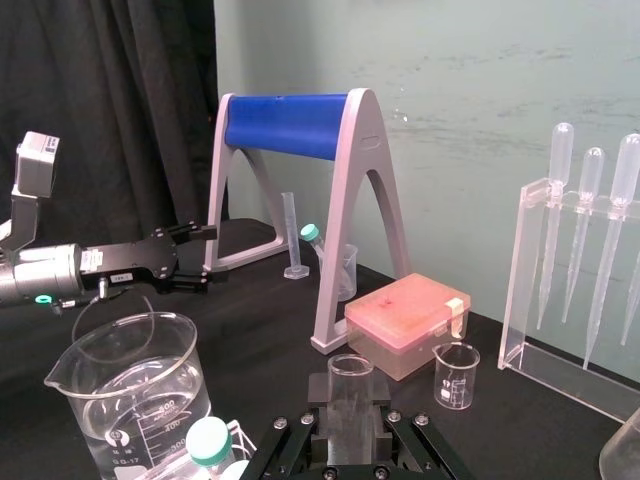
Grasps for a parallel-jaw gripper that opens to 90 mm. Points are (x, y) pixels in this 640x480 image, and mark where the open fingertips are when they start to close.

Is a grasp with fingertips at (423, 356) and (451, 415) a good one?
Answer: No

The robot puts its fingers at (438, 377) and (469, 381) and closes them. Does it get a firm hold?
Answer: No

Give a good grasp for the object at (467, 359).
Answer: [[420, 373], [488, 385]]

